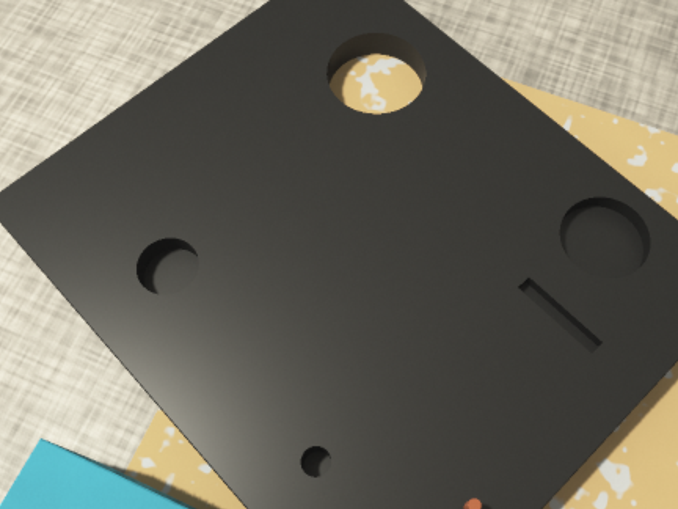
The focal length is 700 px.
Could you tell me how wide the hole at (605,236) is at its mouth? 3.4 cm
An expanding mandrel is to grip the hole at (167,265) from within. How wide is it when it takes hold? 2.3 cm
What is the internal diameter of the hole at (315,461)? 1.0 cm
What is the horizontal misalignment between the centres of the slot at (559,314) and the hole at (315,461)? 10.0 cm
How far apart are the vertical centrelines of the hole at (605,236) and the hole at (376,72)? 11.3 cm
